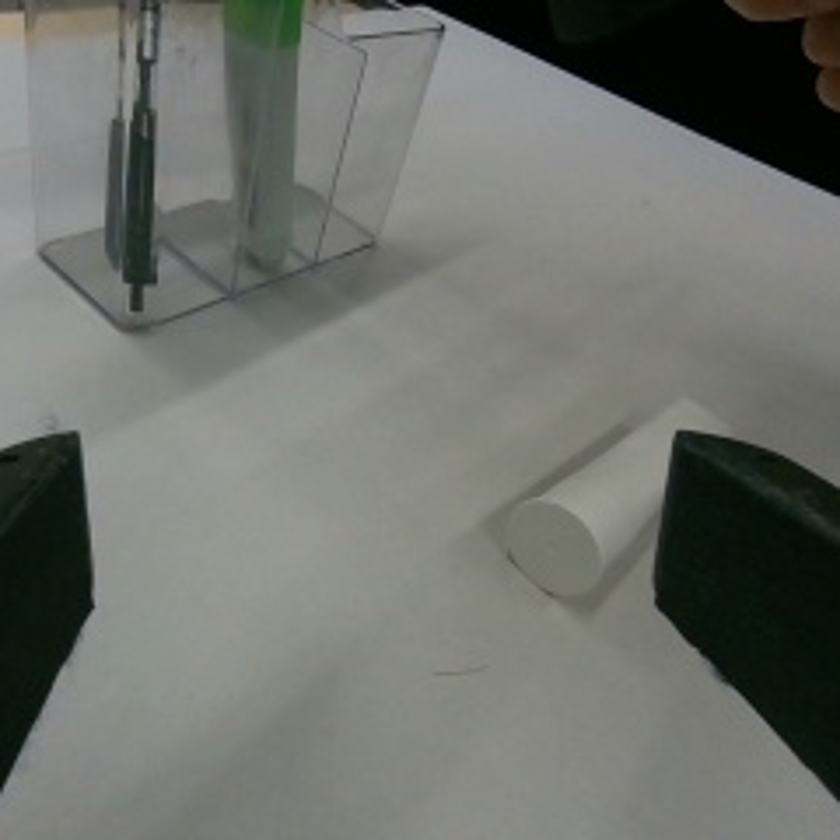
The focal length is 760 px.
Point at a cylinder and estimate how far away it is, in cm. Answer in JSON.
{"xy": [589, 519], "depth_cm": 18.7}
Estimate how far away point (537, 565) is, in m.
0.20
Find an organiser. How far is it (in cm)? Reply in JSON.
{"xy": [239, 159], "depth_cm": 22.5}
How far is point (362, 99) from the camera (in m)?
0.25
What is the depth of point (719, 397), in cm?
28.6
